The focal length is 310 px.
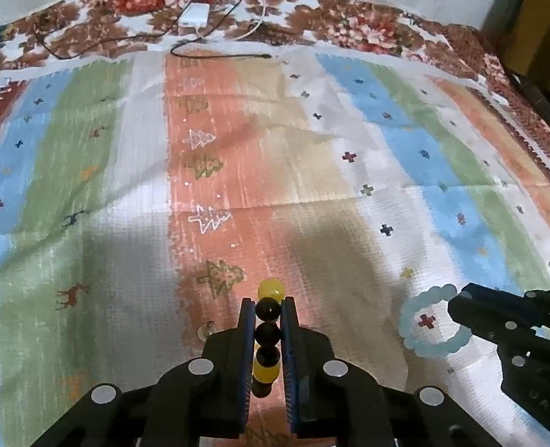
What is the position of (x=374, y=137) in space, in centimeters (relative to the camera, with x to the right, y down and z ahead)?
(14.9, -12.9, 43.9)

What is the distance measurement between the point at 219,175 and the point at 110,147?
0.498 ft

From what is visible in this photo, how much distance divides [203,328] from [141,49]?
0.562 metres

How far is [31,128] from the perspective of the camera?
1.152 ft

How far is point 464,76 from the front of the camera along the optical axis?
0.794 m

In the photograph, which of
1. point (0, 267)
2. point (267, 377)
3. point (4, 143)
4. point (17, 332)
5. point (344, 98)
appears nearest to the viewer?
point (267, 377)

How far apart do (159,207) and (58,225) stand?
0.113 metres

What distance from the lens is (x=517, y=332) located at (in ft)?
0.383

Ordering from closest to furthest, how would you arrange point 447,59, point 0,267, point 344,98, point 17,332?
point 17,332 < point 0,267 < point 344,98 < point 447,59

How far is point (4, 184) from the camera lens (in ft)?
0.947

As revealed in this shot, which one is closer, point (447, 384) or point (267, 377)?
point (267, 377)

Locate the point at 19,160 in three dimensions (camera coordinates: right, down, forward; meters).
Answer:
(-0.347, -0.090, 0.314)

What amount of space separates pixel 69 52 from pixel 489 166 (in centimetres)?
88.9

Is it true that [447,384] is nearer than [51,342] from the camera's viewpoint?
No

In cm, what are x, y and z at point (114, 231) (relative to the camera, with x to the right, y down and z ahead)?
(-15.8, 0.7, 28.0)

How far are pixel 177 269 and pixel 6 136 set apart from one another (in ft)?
1.233

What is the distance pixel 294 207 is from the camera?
341 mm

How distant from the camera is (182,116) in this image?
1.329ft

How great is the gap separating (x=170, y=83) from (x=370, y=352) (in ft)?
1.530

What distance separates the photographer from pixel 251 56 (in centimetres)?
55.0

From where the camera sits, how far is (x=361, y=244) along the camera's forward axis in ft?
1.070

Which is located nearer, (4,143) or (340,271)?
(340,271)

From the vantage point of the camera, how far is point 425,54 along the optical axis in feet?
2.567
